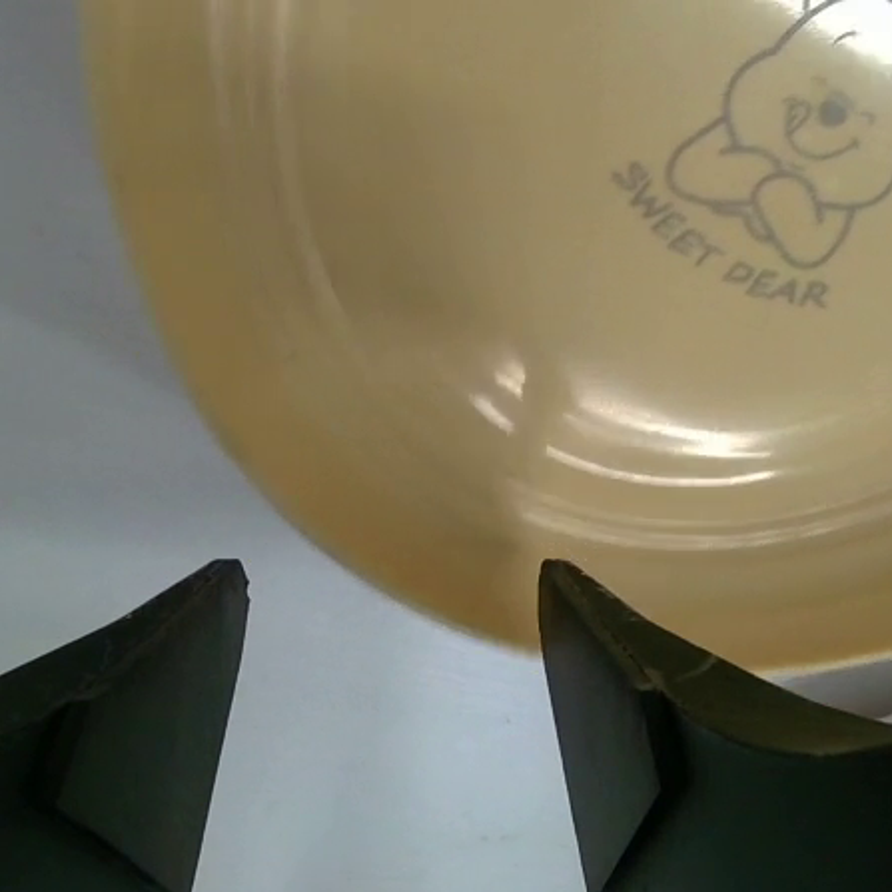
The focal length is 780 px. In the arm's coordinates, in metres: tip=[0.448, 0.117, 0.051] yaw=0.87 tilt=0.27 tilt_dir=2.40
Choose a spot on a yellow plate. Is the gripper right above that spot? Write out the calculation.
Yellow plate: at (657, 294)
Where the gripper would land: (386, 575)
Offset right in the image ≈ 0.049 m
Offset up in the image ≈ 0.048 m
Image right, in the arm's axes = (cos(yaw), sin(yaw)) = (cos(0.87), sin(0.87)) = (0.645, 0.764)
Image up, in the arm's axes = (-sin(yaw), cos(yaw)) = (-0.764, 0.645)
Move = offset right × image right + offset up × image up = 0.049 × (0.645, 0.764) + 0.048 × (-0.764, 0.645) = (-0.005, 0.068) m
Target = tip + move = (0.448, 0.117) + (-0.005, 0.068) = (0.443, 0.185) m
Length of the move = √((-0.005)² + 0.068²) = 0.068 m
Lined up (within 0.02 m)? 0.068 ≥ 0.02, so no
